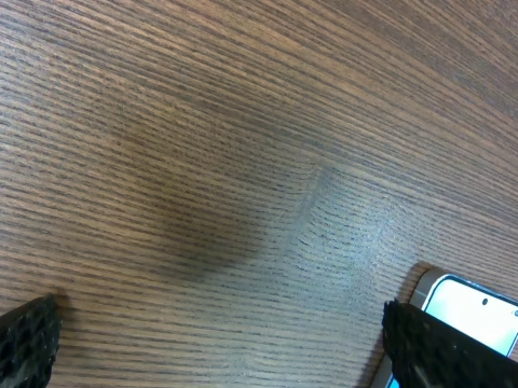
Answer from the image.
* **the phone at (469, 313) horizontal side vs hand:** right
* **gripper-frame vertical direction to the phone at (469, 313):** down
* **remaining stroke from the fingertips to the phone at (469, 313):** 5 cm
